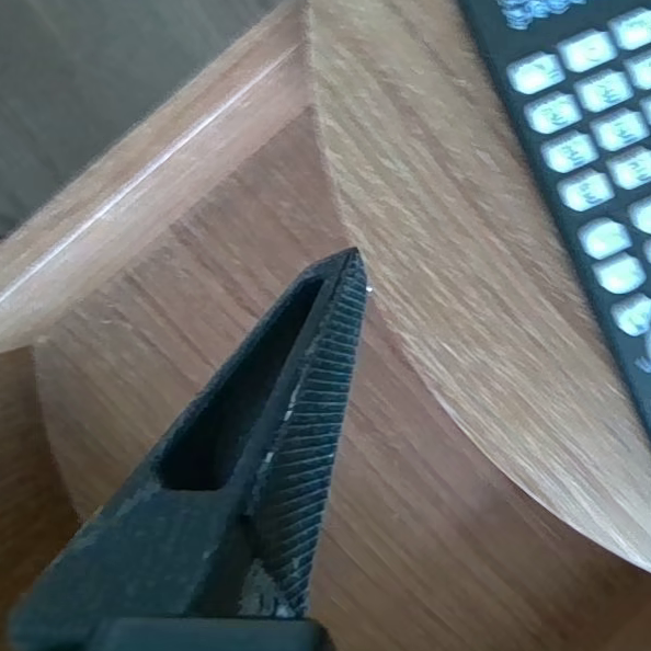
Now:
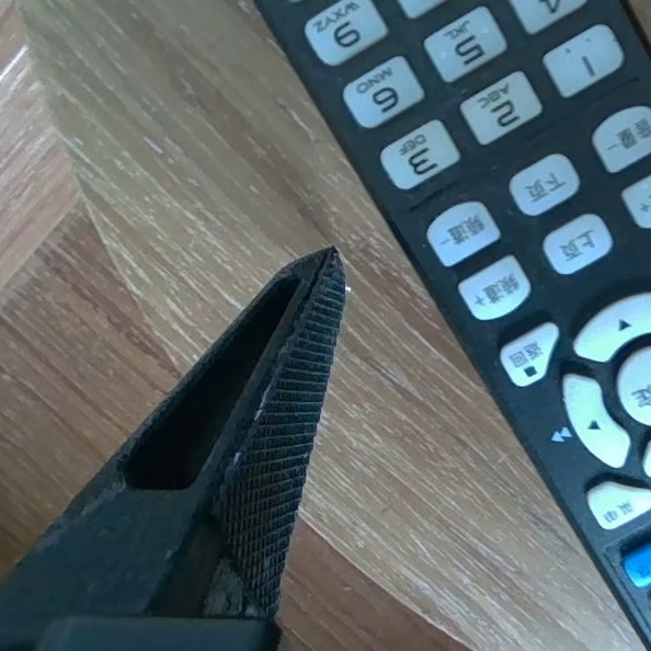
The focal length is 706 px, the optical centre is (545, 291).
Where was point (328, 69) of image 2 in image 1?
[540, 136]
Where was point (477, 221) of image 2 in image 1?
[618, 234]
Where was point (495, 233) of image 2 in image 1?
[628, 243]
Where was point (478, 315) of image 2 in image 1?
[612, 290]
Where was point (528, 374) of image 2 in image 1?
[638, 328]
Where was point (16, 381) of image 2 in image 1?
[137, 330]
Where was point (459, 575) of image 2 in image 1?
[555, 464]
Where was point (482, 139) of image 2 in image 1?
[627, 187]
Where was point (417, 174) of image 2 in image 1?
[588, 203]
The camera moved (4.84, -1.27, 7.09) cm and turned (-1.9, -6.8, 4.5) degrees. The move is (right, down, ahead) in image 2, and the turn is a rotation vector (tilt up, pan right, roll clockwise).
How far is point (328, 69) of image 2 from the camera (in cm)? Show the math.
Same point in image 1: (540, 136)
Lens distortion: small
Corrected for the turn = (540, 136) rotated by (1.9, 6.8, -4.5) degrees = (611, 108)
Parallax in x = 611 − 328 = 283 px
Pixels from centre = 611 − 545 = 66 px
Depth = (focal length × move right − pixels from centre × move ahead) / parallax = (706 × 4.84 − 66 × 7.09) / 283 = (3417.04 − 467.94) / 283 = 2949.1 / 283 = 10.4 cm
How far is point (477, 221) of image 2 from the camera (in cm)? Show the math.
Same point in image 1: (618, 234)
Lens distortion: small
Corrected for the turn = (618, 234) rotated by (1.9, 6.8, -4.5) degrees = (699, 200)
Parallax in x = 699 − 477 = 222 px
Pixels from centre = 699 − 545 = 154 px
Depth = (focal length × move right − pixels from centre × move ahead) / parallax = (706 × 4.84 − 154 × 7.09) / 222 = (3417.04 − 1091.86) / 222 = 2325.18 / 222 = 10.5 cm
